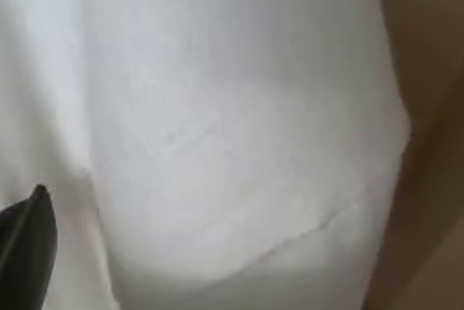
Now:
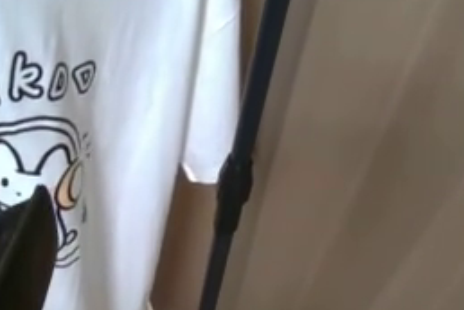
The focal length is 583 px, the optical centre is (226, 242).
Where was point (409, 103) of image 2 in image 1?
out of view
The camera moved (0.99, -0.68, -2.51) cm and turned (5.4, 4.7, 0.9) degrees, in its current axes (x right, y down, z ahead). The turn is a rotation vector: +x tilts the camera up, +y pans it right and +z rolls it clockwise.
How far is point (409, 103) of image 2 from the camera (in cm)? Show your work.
Match in image 1: out of view, so can't triangulate
Depth by eye ≈ 69.4 cm
